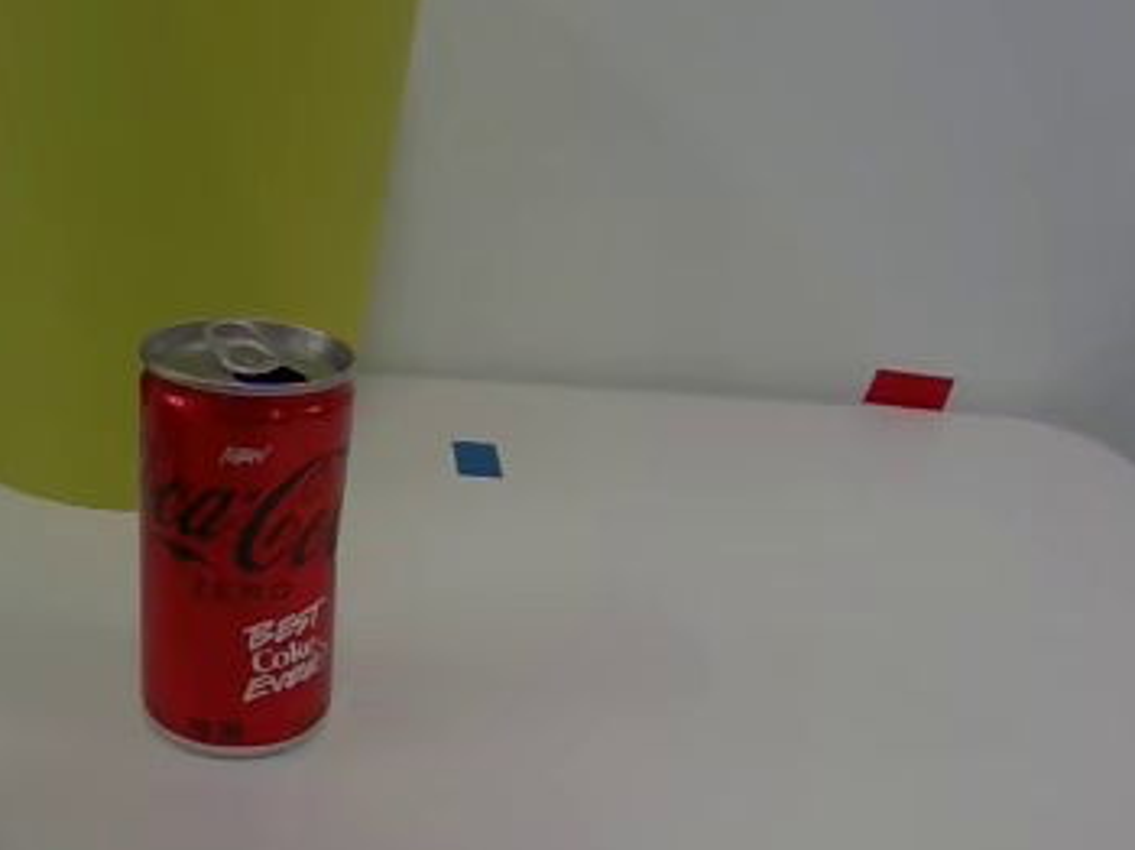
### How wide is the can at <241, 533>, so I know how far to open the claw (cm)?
4.9 cm

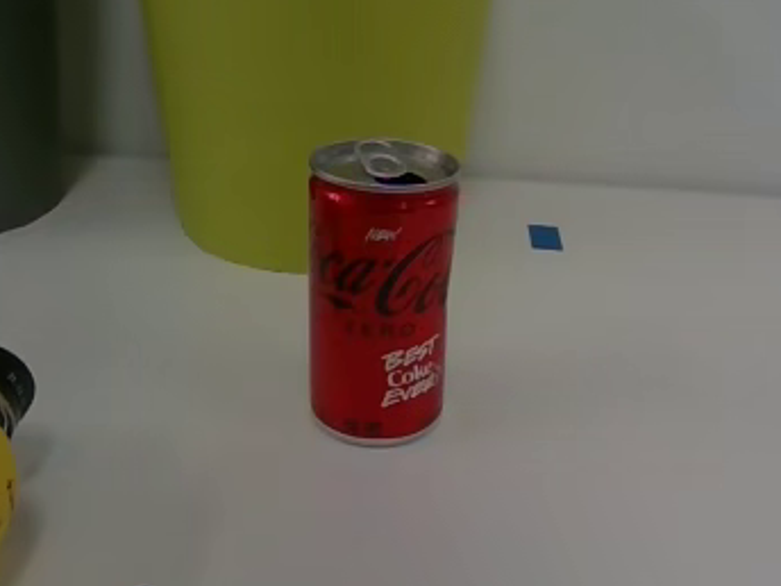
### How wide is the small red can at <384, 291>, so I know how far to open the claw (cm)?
4.9 cm

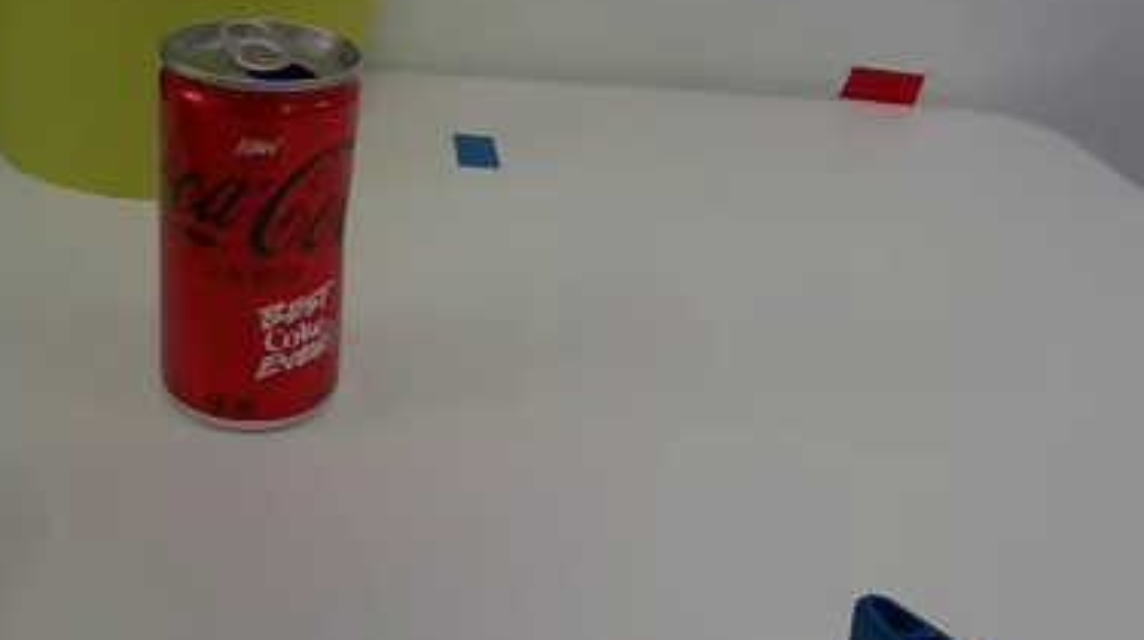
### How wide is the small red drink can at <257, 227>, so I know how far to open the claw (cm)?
4.9 cm

